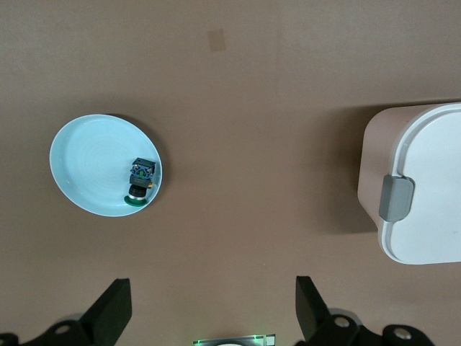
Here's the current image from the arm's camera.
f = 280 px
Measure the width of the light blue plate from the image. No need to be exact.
It's about 185 millimeters across.
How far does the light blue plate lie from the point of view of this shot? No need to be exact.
Depth: 474 millimeters.
